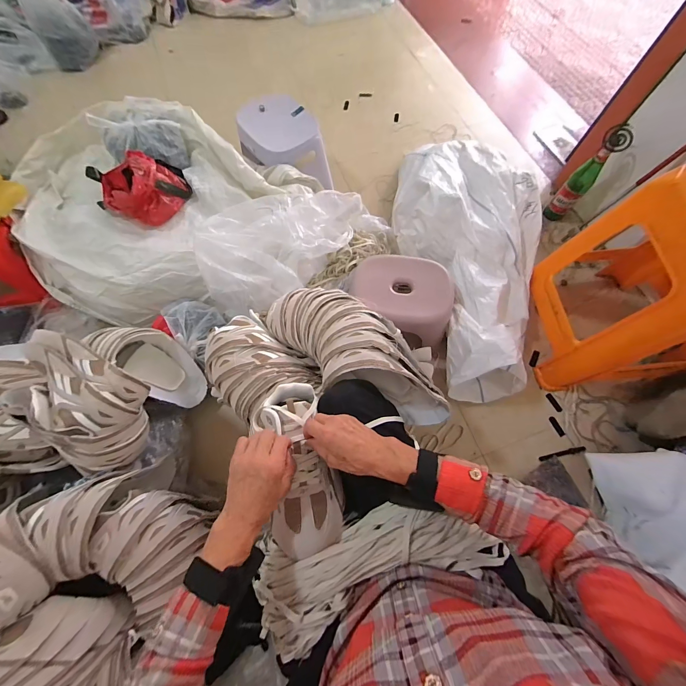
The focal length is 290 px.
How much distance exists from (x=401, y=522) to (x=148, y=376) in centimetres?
74.7

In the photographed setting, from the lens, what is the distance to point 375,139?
130.1 centimetres

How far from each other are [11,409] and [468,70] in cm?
219.7

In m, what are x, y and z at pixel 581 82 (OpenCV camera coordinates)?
(1.185, -1.295, 1.460)

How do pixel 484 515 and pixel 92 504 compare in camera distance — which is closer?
pixel 484 515

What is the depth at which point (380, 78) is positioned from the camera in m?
1.411

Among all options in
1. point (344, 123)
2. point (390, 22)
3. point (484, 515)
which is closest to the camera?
point (484, 515)

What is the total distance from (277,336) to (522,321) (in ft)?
2.272

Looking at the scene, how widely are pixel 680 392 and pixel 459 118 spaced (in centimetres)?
130.1

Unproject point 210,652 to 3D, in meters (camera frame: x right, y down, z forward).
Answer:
(-0.132, 0.307, 0.292)

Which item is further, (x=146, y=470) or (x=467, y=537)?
(x=146, y=470)

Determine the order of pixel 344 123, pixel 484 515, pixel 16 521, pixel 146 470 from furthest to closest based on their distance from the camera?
1. pixel 344 123
2. pixel 146 470
3. pixel 16 521
4. pixel 484 515

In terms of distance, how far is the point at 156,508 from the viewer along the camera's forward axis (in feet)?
1.884

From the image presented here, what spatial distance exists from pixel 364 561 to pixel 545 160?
1571mm

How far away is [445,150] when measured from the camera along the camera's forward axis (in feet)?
3.264

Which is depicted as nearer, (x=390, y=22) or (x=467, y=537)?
(x=467, y=537)

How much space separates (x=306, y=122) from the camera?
0.983 meters

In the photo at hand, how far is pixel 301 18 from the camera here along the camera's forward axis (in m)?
1.606

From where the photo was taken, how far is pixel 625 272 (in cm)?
97.0

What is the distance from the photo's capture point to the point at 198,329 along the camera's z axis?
0.849 m

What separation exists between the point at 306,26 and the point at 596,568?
240.2cm

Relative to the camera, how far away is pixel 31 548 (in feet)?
1.552

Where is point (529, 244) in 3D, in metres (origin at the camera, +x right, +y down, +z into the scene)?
(0.579, -0.305, 0.913)
